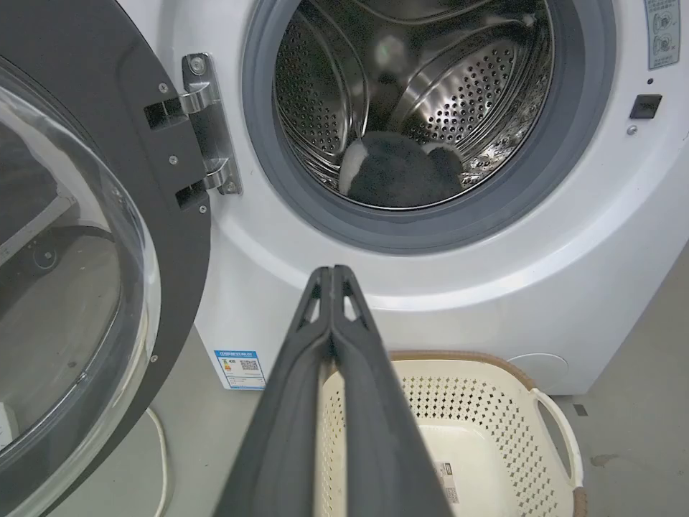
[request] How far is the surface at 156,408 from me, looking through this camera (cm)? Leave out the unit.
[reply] 62.6
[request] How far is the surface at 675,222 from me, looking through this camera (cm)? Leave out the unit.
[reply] 36.7
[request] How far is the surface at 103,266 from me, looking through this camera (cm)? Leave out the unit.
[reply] 27.2
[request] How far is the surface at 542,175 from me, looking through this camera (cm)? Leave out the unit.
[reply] 36.6
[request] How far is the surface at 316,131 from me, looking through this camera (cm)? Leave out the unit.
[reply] 46.3
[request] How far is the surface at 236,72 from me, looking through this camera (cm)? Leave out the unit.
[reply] 31.7
